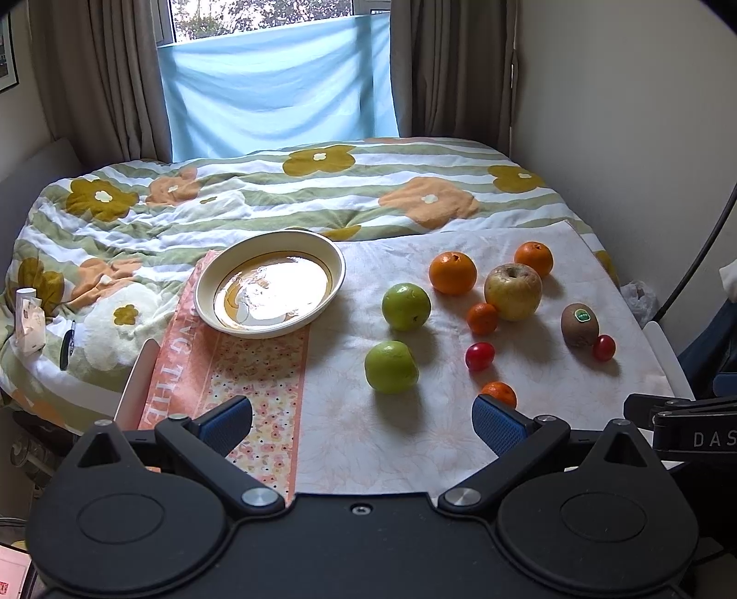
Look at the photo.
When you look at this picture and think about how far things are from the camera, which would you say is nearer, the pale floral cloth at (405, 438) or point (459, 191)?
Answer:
The pale floral cloth at (405, 438)
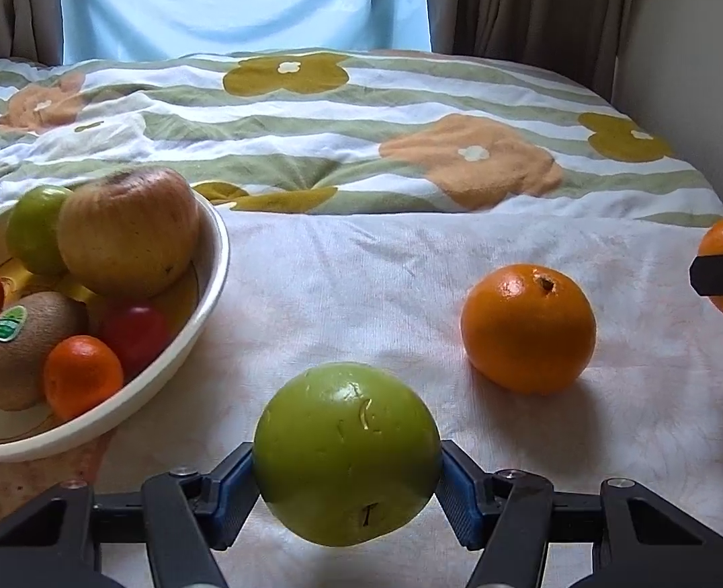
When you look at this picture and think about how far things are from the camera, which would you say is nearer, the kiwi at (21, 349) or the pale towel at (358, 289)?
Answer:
The kiwi
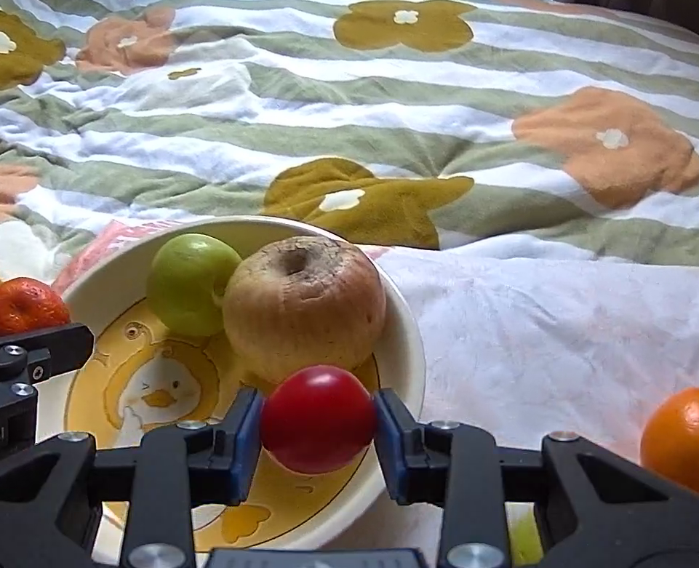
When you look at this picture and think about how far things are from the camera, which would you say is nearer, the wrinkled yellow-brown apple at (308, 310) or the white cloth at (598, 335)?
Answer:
The wrinkled yellow-brown apple
